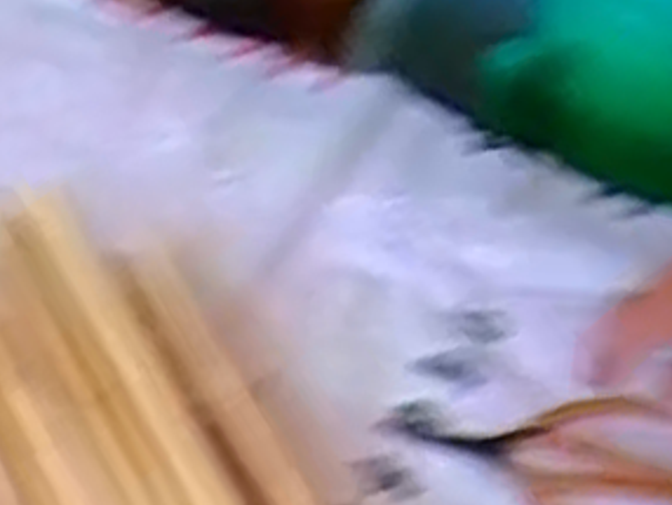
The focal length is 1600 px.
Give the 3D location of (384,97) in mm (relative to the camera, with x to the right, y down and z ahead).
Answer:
(21, -67, 696)

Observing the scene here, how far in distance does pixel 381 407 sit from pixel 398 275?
0.064 metres

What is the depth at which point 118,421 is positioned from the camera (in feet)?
1.816

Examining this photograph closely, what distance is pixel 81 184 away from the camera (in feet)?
2.138

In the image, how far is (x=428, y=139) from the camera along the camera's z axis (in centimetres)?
67.7

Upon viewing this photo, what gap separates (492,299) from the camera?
2.072 feet

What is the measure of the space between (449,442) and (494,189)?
0.130 meters

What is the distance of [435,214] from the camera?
65.5 cm

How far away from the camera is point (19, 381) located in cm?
56.4

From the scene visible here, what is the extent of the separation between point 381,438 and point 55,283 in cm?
13.3

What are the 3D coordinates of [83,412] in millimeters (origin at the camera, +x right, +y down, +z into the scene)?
(-88, 56, 556)

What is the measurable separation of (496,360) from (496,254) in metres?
0.053

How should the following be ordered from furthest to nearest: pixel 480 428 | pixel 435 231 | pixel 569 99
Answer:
pixel 569 99, pixel 435 231, pixel 480 428

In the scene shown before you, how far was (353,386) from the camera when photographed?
1.970ft

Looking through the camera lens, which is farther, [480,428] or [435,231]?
[435,231]

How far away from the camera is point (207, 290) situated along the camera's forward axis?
1.956 ft

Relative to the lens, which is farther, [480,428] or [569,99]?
[569,99]

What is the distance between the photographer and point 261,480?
0.542 metres

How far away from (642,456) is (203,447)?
159 millimetres

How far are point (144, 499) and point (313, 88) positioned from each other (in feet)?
0.753

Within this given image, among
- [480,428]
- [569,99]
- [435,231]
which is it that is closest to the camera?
[480,428]

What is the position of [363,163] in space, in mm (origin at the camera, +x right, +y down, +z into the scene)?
(11, -37, 667)

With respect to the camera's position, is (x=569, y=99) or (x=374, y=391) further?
(x=569, y=99)
